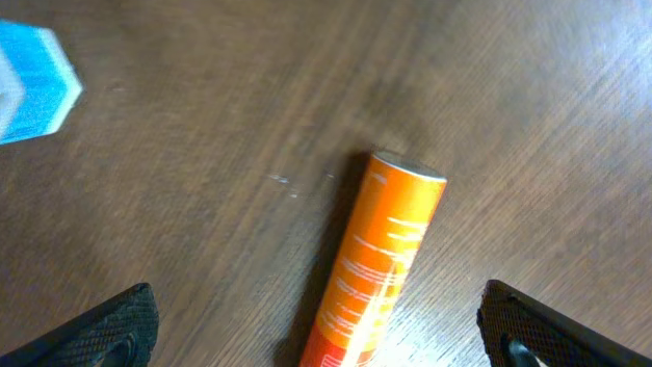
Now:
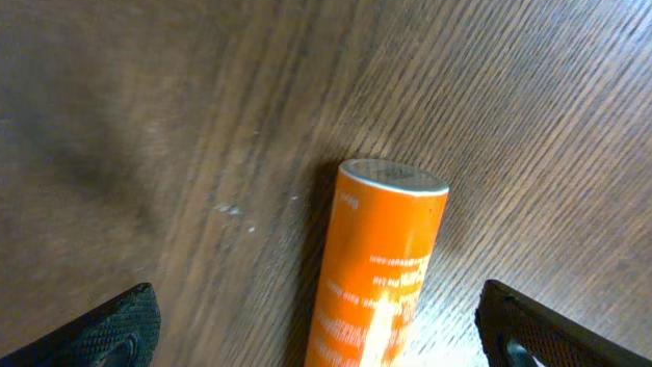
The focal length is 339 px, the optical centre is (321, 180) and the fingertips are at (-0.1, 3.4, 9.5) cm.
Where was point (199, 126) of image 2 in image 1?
[270, 113]
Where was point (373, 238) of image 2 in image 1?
[393, 207]
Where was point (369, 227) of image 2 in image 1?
[391, 198]
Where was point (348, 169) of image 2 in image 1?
[379, 157]
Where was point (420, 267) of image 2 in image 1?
[420, 231]
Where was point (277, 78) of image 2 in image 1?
[335, 87]
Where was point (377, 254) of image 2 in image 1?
[394, 217]
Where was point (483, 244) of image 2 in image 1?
[463, 228]
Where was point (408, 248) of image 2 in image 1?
[414, 217]
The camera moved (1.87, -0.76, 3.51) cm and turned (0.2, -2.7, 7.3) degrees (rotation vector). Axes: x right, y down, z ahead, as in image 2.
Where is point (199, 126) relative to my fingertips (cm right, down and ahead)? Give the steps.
Same point in image 1: (270, 113)
Lens distortion: small
Without the rotation = (270, 113) rotated by (-0.2, 2.7, -7.3) degrees = (278, 121)
Parallax in x = 278 - 199 = 79 px
Pixels from centre = 278 - 321 = -43 px
Depth = (focal length × move right - pixels from centre × move ahead) / parallax = (339 × 1.87 - (-43) × 3.51) / 79 = (633.93 - (-150.93)) / 79 = 784.86 / 79 = 9.9 cm
Right of the camera = (x - centre x) × depth / focal length = (199 - 321) × 9.9 / 339 = -3.6 cm
Down from the camera = (y - centre y) × depth / focal length = (126 - 180) × 9.9 / 339 = -1.6 cm
Offset = (right, down, depth) - fingertips = (-3.6, -1.6, 9.9) - (-0.1, 3.4, 9.5) = (-3.5, -5.0, 0.4) cm
Between the fingers? no
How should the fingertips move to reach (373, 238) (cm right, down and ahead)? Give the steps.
Same point in image 1: (393, 207)
Lens distortion: small
Without the rotation = (393, 207) rotated by (-0.2, 2.7, -7.3) degrees = (413, 198)
Parallax in x = 413 - 373 = 40 px
Pixels from centre = 413 - 321 = 92 px
Depth = (focal length × move right - pixels from centre × move ahead) / parallax = (339 × 1.87 - 92 × 3.51) / 40 = (633.93 - 322.92) / 40 = 311.01 / 40 = 7.8 cm
Right of the camera = (x - centre x) × depth / focal length = (373 - 321) × 7.8 / 339 = 1.2 cm
Down from the camera = (y - centre y) × depth / focal length = (238 - 180) × 7.8 / 339 = 1.3 cm
Offset = (right, down, depth) - fingertips = (1.2, 1.3, 7.8) - (-0.1, 3.4, 9.5) = (1.3, -2.1, -1.7) cm
Between the fingers? no
